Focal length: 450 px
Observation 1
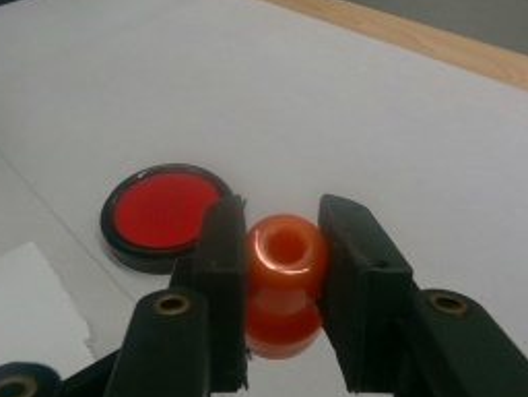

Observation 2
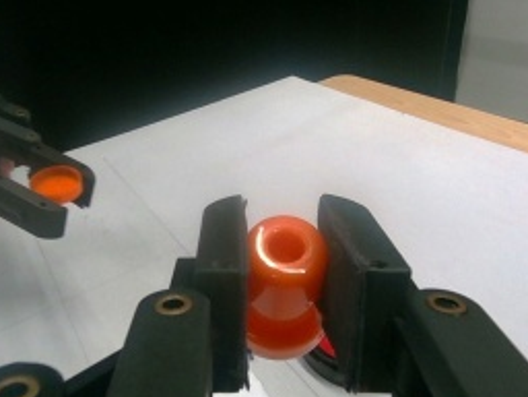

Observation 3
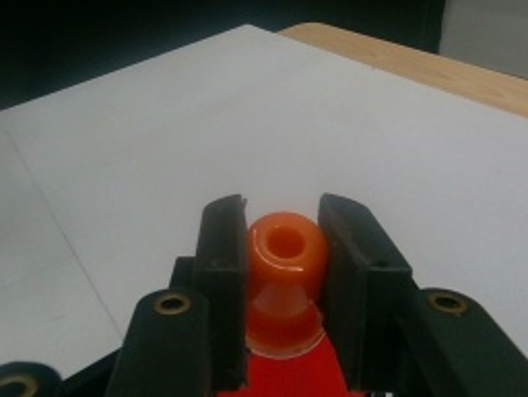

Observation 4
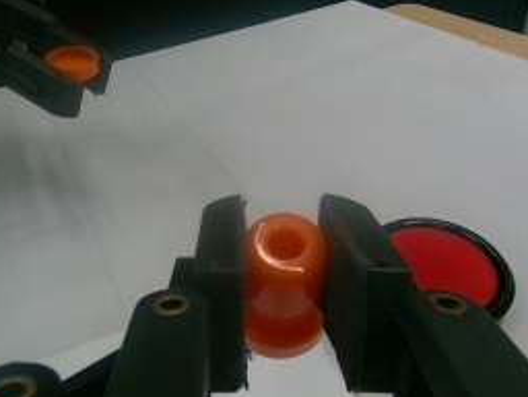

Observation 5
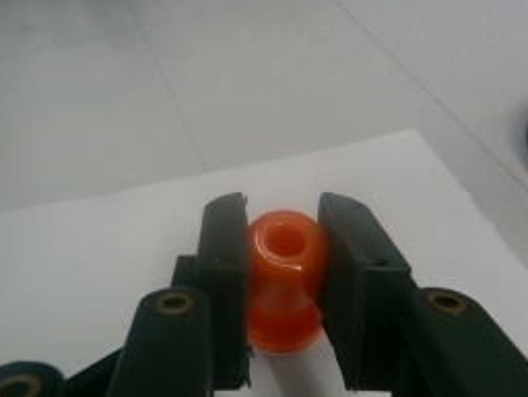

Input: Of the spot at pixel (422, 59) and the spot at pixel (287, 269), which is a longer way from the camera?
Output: The spot at pixel (422, 59).
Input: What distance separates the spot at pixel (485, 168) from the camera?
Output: The depth is 15.2 centimetres.
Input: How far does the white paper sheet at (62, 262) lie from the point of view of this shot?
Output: Depth: 12.5 centimetres.
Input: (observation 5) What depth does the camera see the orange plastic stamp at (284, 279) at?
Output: Estimated at 7.9 centimetres.
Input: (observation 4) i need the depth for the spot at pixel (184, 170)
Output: 30.6 centimetres, roughly.
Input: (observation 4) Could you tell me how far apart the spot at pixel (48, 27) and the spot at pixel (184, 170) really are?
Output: 11.8 centimetres or so.
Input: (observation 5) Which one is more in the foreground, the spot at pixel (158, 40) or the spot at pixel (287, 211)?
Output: Looks like the spot at pixel (287, 211).
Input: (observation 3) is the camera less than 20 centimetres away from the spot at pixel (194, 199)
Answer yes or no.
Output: No.
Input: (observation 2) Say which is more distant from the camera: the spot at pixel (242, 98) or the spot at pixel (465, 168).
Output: The spot at pixel (242, 98) is further away.
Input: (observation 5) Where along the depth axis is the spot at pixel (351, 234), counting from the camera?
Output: 8.0 centimetres from the camera.
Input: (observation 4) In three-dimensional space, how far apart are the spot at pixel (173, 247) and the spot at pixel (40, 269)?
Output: My estimate is 7.4 centimetres.
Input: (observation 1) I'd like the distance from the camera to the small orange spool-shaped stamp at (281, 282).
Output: It's about 8.8 centimetres away.
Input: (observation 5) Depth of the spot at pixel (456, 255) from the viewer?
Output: Depth: 13.1 centimetres.
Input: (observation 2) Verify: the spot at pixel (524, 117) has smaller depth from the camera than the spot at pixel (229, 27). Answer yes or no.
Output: No.
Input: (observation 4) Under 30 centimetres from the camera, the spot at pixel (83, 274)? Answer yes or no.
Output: Yes.
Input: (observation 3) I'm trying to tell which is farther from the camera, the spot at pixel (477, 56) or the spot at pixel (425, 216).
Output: The spot at pixel (477, 56), by depth.
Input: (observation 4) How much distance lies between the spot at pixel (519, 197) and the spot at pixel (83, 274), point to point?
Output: Just about 24.9 centimetres.
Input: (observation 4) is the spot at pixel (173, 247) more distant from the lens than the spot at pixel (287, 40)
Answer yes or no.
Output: No.
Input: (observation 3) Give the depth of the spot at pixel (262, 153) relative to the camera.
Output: 31.7 centimetres or so.
